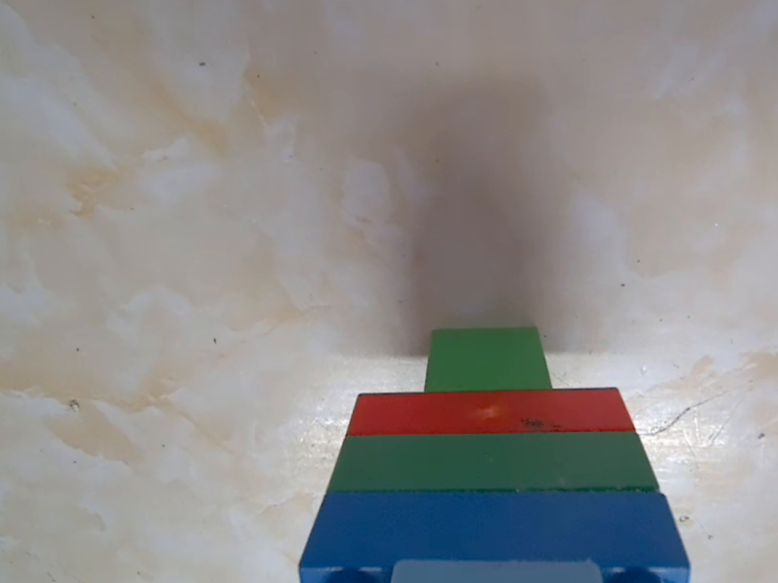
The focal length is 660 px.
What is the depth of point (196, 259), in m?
0.185
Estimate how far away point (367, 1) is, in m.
0.164
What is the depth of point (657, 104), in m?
0.175
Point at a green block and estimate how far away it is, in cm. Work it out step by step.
Position in the image: (497, 485)
Edges: (337, 463), (648, 462)
Apparent span = sqrt((648 - 337)**2 + (463 - 462)**2) = 311 px
Actual span ~ 6.3 cm
Depth = focal length * actual span / apparent span = 660 * 6.3 / 311 = 13.4 cm
